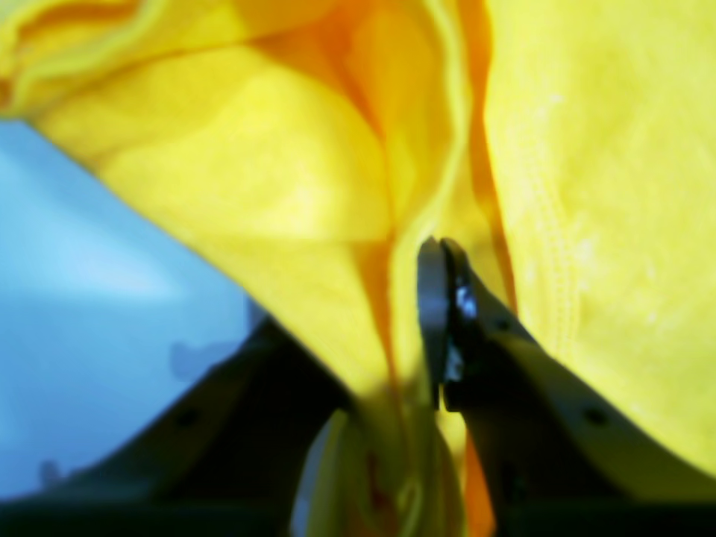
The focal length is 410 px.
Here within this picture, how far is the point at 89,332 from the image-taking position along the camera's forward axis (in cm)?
11.8

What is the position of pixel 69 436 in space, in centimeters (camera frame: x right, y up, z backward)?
(-8.4, -4.9, -12.5)

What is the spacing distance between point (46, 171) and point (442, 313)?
0.10 meters

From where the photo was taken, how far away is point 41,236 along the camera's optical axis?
0.364 feet

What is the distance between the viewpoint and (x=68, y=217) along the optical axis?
0.11 meters

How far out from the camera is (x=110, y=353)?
0.12 m

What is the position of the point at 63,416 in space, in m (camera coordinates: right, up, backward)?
(-0.084, -0.043, -0.123)

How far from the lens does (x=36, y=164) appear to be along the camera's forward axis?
106 mm

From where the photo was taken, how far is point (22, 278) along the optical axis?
11.4 centimetres

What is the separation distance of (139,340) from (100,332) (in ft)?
0.04

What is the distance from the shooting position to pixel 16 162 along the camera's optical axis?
10.6cm

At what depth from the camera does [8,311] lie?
0.12m

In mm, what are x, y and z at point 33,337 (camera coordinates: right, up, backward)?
(-88, -19, -117)

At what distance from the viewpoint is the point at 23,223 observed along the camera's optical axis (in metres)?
0.11

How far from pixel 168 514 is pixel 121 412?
9.7 cm
